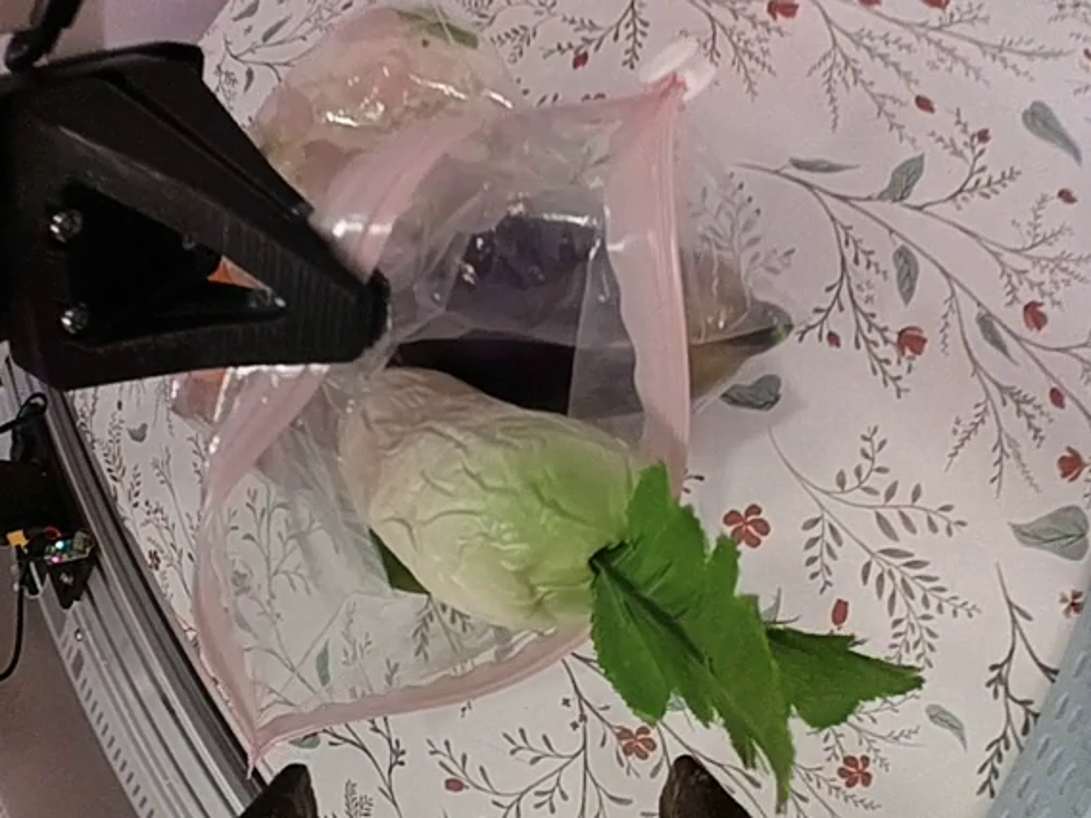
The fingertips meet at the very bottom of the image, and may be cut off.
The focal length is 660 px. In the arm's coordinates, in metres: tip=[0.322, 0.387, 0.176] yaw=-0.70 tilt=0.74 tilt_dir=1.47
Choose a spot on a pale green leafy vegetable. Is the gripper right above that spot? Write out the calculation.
Pale green leafy vegetable: at (496, 500)
Going straight down, the gripper lands at: (679, 651)
Error right in the picture ≈ -0.009 m
Error up in the picture ≈ 0.049 m
Picture right, in the arm's axes = (cos(yaw), sin(yaw)) = (cos(-0.70), sin(-0.70)) = (0.765, -0.644)
Picture up, in the arm's axes = (-sin(yaw), cos(yaw)) = (0.644, 0.765)
Move = error right × picture right + error up × picture up = -0.009 × (0.765, -0.644) + 0.049 × (0.644, 0.765) = (0.025, 0.043) m
New position = tip + move = (0.322, 0.387) + (0.025, 0.043) = (0.347, 0.430) m
Length of the move = √(0.025² + 0.043²) = 0.050 m
Lined up (within 0.02 m)? 0.050 ≥ 0.02, so no
